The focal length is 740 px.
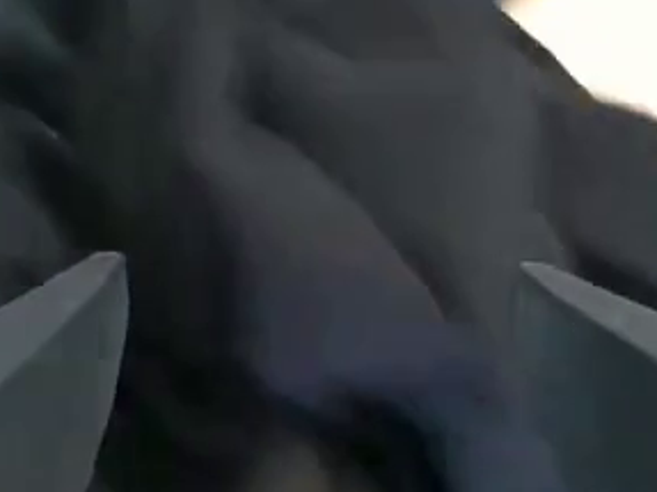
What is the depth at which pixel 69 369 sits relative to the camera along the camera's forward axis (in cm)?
8.5

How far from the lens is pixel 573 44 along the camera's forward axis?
0.392m

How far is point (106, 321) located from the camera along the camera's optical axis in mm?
100

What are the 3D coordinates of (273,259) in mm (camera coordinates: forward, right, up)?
(179, -14, -3)

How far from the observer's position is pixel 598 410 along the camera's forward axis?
0.092 m

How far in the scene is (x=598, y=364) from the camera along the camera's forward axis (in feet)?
0.298

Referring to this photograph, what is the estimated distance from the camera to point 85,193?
186 millimetres

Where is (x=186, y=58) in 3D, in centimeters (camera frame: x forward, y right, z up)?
(18.8, -3.7, 4.9)

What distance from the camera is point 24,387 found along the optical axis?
0.239 feet

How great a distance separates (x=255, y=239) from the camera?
17.8 cm

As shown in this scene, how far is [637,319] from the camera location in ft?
0.294
